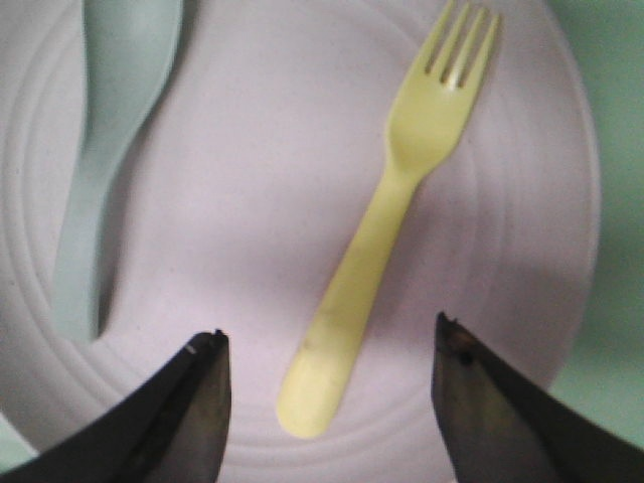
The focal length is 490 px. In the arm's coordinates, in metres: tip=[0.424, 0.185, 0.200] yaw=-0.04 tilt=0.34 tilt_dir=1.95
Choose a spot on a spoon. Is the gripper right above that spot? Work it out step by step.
Spoon: pixel (131, 35)
Where the gripper would land: (355, 308)
Gap right in the image ≈ -0.074 m
Gap up in the image ≈ 0.098 m
Image right, in the arm's axes = (cos(yaw), sin(yaw)) = (cos(-0.04), sin(-0.04)) = (0.999, -0.040)
Image up, in the arm's axes = (-sin(yaw), cos(yaw)) = (0.040, 0.999)
Move = gap right * image right + gap up * image up = -0.074 * (0.999, -0.040) + 0.098 * (0.040, 0.999) = (-0.070, 0.101) m
New position = tip + move = (0.424, 0.185) + (-0.070, 0.101) = (0.354, 0.286) m
Distance to move = sqrt((-0.070)^2 + 0.101^2) = 0.123 m
Lined up (within 0.02 m)? 0.123 >= 0.02, so no
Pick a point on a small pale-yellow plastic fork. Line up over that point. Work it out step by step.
Small pale-yellow plastic fork: pixel (439, 90)
Where the gripper would land: (355, 308)
Gap right in the image ≈ 0.031 m
Gap up in the image ≈ 0.076 m
Image right, in the arm's axes = (cos(yaw), sin(yaw)) = (cos(-0.04), sin(-0.04)) = (0.999, -0.040)
Image up, in the arm's axes = (-sin(yaw), cos(yaw)) = (0.040, 0.999)
Move = gap right * image right + gap up * image up = 0.031 * (0.999, -0.040) + 0.076 * (0.040, 0.999) = (0.034, 0.075) m
New position = tip + move = (0.424, 0.185) + (0.034, 0.075) = (0.458, 0.260) m
Distance to move = sqrt(0.034^2 + 0.075^2) = 0.082 m
Lined up already (within 0.02 m)? 0.082 >= 0.02, so no
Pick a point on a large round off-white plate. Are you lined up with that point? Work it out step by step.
Large round off-white plate: pixel (245, 188)
Where the gripper would land: (355, 308)
Gap right in the image ≈ -0.041 m
Gap up in the image ≈ 0.045 m
Image right, in the arm's axes = (cos(yaw), sin(yaw)) = (cos(-0.04), sin(-0.04)) = (0.999, -0.040)
Image up, in the arm's axes = (-sin(yaw), cos(yaw)) = (0.040, 0.999)
Move = gap right * image right + gap up * image up = -0.041 * (0.999, -0.040) + 0.045 * (0.040, 0.999) = (-0.039, 0.047) m
New position = tip + move = (0.424, 0.185) + (-0.039, 0.047) = (0.385, 0.232) m
Distance to move = sqrt((-0.039)^2 + 0.047^2) = 0.061 m
Lined up (within 0.02 m)? 0.061 >= 0.02, so no
